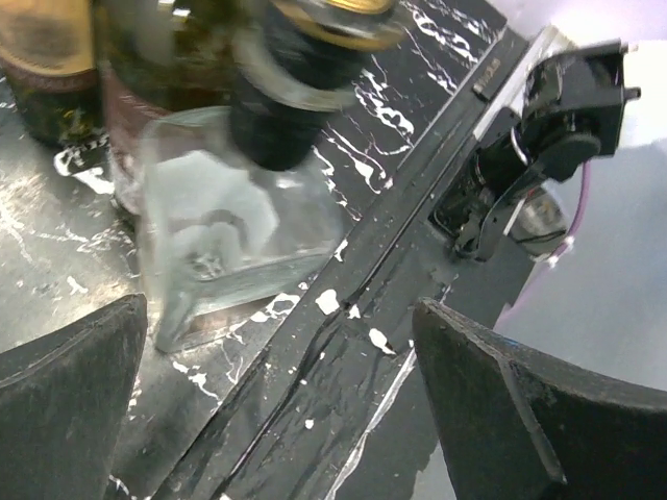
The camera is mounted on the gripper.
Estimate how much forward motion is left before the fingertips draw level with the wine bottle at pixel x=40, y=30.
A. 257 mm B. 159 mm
B
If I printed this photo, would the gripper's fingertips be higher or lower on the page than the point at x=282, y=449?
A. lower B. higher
B
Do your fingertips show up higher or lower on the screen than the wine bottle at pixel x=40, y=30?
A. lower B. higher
A
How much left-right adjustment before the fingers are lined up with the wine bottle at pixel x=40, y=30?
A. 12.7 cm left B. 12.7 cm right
A
